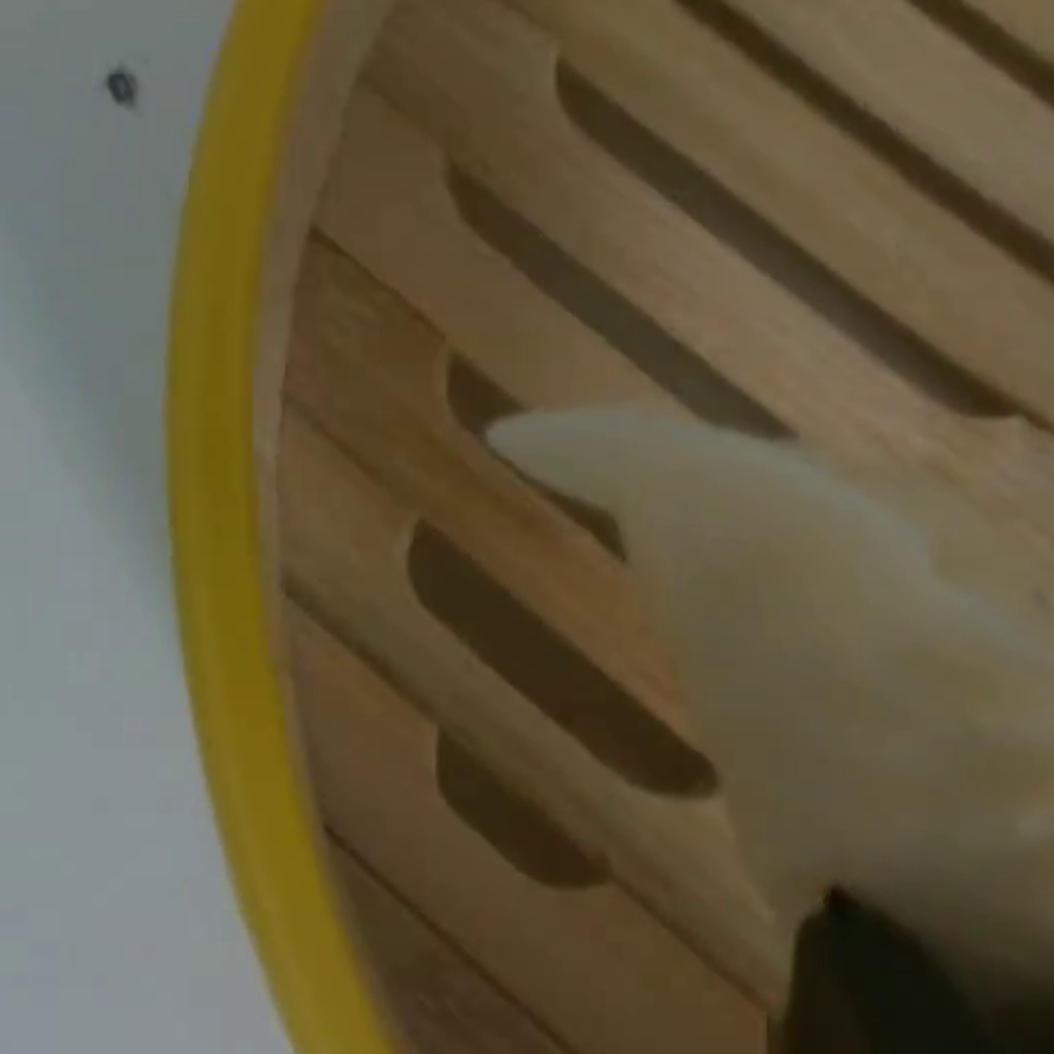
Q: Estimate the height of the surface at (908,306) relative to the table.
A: It's 1.2 inches up.
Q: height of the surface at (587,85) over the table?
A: Its height is 1.2 inches.
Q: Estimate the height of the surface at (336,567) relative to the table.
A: It's 1.2 inches up.
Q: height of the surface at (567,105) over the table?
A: It's 1.2 inches up.
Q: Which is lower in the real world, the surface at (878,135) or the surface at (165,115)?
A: It's the surface at (165,115).
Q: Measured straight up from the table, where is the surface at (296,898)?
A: Its height is 2.5 inches.
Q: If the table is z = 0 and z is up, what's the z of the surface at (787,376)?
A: It's 1.2 inches up.
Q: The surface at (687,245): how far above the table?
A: It's 1.2 inches up.
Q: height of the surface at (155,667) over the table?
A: Its height is 0.0 inches.
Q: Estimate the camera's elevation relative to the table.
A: It's 8.0 inches up.
